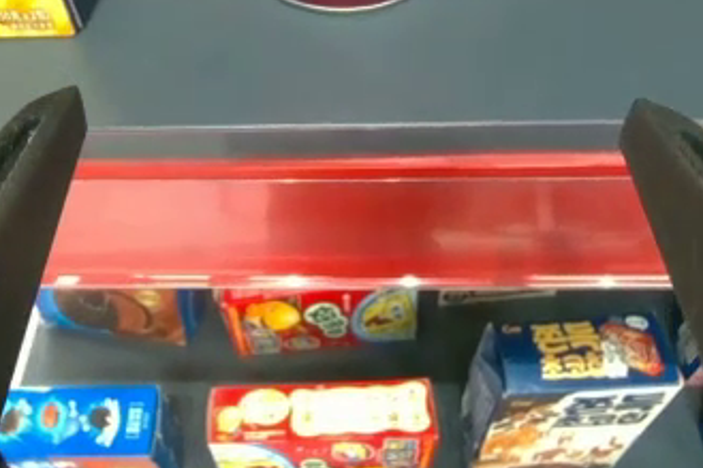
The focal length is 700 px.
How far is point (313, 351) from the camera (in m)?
0.571
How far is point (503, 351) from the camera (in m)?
0.421
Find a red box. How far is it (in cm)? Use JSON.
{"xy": [323, 430], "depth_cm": 45.4}
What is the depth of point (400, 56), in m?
0.218
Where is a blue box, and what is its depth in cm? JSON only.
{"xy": [86, 439], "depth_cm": 45.0}
